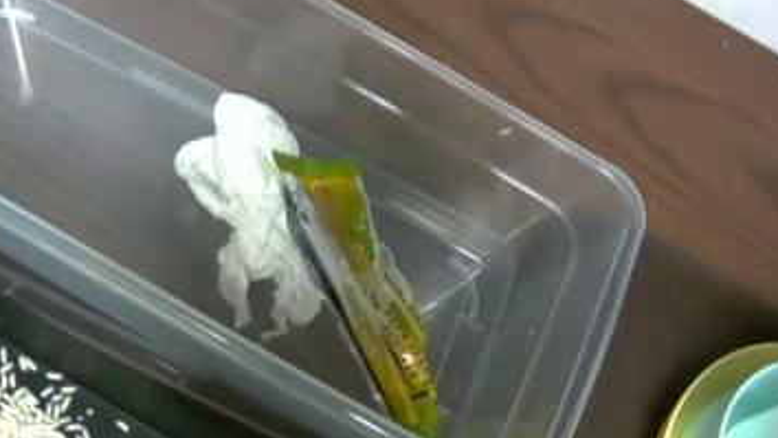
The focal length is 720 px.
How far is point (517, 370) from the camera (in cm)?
28.0
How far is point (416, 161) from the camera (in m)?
0.33
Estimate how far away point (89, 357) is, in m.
0.30
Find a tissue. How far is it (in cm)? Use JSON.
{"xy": [225, 168], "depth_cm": 30.7}
